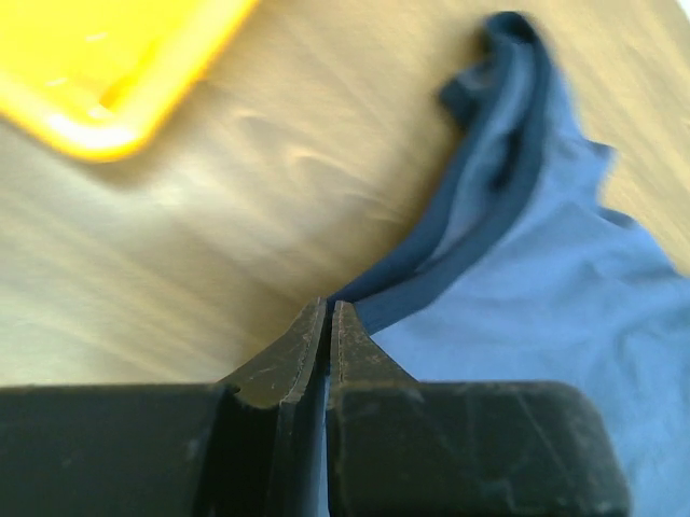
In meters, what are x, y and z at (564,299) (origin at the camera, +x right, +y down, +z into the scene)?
(0.151, 0.025, 0.293)

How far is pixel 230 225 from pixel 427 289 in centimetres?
11.0

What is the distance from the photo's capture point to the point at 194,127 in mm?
205

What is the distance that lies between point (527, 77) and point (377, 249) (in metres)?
0.14

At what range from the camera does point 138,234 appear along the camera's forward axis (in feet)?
0.65

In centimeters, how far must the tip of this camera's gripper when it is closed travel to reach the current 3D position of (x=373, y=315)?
7.4

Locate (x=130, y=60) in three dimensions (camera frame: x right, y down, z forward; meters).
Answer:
(-0.098, -0.092, 0.189)

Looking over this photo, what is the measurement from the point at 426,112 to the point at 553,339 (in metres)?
0.18

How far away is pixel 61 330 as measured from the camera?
0.620 feet

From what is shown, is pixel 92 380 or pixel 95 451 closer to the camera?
pixel 95 451

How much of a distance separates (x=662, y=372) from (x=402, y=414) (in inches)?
16.43

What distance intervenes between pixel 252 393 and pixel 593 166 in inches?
11.40

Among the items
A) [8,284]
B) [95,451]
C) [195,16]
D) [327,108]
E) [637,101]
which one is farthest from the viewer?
[637,101]

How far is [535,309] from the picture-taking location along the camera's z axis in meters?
0.28

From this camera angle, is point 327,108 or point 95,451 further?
point 327,108

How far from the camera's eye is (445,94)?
0.838ft

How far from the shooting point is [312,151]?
0.748ft

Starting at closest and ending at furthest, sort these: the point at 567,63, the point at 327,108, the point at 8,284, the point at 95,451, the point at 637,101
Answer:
the point at 95,451, the point at 8,284, the point at 327,108, the point at 567,63, the point at 637,101

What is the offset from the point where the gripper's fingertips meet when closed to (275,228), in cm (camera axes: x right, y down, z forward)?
(-3.3, -3.5, 7.4)

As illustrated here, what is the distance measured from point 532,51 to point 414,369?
0.681 feet

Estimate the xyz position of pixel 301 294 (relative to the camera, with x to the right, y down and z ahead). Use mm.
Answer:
(-26, 16, 232)

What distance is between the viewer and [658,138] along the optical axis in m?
0.34

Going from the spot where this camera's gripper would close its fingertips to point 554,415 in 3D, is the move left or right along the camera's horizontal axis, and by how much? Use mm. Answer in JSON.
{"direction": "right", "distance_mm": 22}

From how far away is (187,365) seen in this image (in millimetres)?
211

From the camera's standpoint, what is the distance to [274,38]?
216mm

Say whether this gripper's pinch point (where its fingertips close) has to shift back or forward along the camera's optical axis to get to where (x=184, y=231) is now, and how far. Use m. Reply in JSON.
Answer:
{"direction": "forward", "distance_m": 0.057}

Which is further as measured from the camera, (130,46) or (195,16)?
(130,46)
